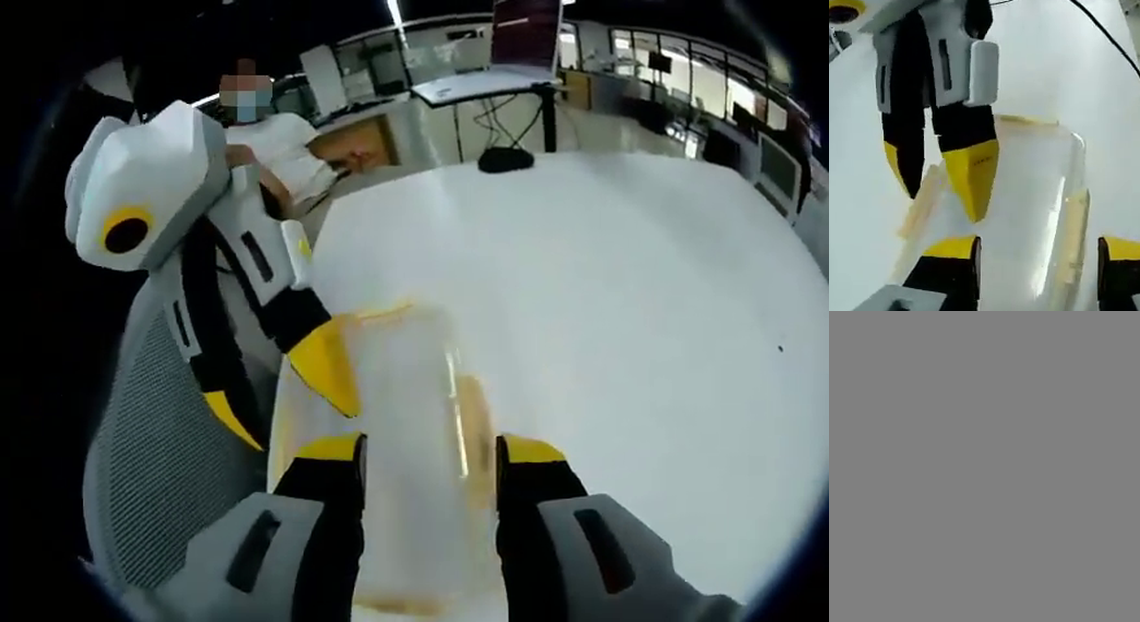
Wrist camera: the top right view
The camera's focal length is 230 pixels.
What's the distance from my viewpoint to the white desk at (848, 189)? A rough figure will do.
approx. 12 in

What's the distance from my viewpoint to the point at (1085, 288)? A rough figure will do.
approx. 6 in

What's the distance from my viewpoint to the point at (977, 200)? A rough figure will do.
approx. 5 in

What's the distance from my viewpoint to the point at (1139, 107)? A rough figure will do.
approx. 9 in

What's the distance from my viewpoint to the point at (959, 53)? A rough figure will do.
approx. 4 in

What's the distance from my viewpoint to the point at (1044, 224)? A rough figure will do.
approx. 8 in

